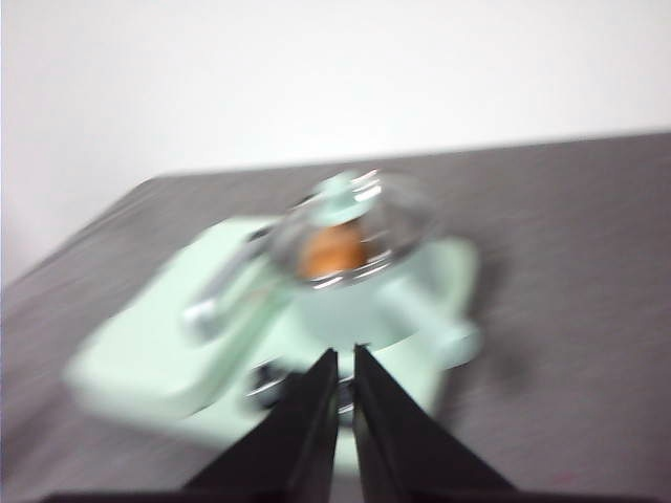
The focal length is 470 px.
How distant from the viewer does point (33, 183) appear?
4.244ft

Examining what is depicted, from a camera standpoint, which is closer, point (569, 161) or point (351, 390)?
point (351, 390)

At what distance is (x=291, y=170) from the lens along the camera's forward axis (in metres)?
0.912

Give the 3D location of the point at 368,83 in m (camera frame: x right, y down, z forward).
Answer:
(0.041, -0.277, 0.785)

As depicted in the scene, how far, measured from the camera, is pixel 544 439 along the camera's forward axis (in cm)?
37.2

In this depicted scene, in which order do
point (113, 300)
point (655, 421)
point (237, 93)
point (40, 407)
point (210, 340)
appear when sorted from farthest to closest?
point (237, 93), point (113, 300), point (40, 407), point (210, 340), point (655, 421)

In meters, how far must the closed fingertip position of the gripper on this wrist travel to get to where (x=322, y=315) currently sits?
0.287

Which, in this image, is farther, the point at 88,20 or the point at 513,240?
the point at 88,20

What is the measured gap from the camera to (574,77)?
666 mm

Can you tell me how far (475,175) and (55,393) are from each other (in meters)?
0.632

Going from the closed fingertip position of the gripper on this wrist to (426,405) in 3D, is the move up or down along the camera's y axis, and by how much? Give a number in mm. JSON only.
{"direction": "down", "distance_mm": 90}

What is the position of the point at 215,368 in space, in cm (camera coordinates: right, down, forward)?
(-11.5, 10.6, 42.4)

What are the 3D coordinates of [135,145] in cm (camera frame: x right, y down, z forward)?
(-46.7, -23.6, 106.7)

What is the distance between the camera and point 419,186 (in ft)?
2.395

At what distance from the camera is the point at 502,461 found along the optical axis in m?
0.367

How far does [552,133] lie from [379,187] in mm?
403

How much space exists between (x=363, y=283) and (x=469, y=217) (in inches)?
12.03

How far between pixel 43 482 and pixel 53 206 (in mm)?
1050

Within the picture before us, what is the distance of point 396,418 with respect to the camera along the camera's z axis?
0.279 ft

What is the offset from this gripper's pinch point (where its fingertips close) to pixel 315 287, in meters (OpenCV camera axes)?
(-0.025, 0.001, 0.263)

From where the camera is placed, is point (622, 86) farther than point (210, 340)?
Yes

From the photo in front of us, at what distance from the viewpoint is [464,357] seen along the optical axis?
1.083ft

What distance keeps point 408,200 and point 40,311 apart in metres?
0.628

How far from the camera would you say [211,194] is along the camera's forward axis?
92.5cm

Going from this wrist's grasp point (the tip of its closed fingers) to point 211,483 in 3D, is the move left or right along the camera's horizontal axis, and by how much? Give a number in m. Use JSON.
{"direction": "left", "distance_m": 0.020}

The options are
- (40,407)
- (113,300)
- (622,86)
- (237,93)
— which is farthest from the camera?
(237,93)

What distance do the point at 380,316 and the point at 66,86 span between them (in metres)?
0.982
